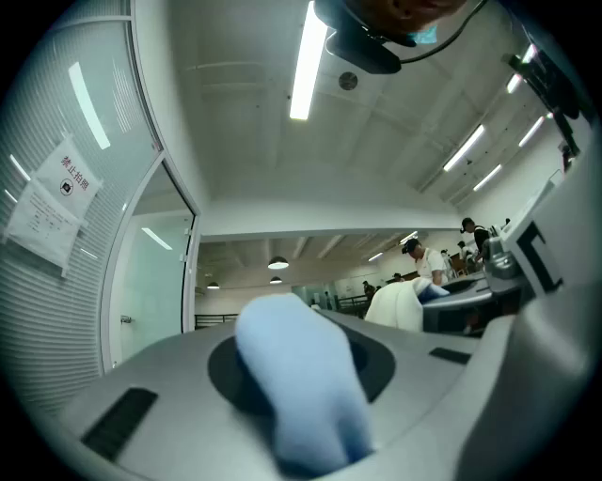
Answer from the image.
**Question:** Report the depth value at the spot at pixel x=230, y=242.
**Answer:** 477 cm

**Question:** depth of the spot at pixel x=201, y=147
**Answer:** 147 cm

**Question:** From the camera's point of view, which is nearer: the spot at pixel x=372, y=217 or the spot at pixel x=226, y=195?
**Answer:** The spot at pixel x=226, y=195

